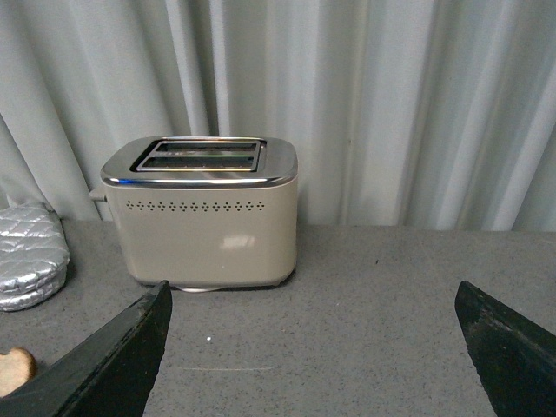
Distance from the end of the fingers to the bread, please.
The fingertips are 42.5 cm from the bread.
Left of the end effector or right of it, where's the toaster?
Left.
